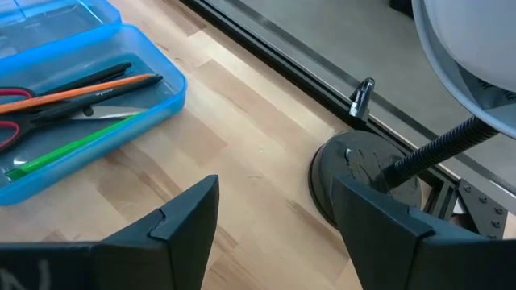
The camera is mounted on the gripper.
Nudging the green pen at (31, 166) so it sits nearer the image's vertical centre line means moving it which way, left or right?
Options: right | left
right

If this photo were rotated 180 degrees, which would then sit nearer the top edge, the orange pencil at (29, 103) or the green pen at (31, 166)?
Options: the orange pencil | the green pen
the green pen

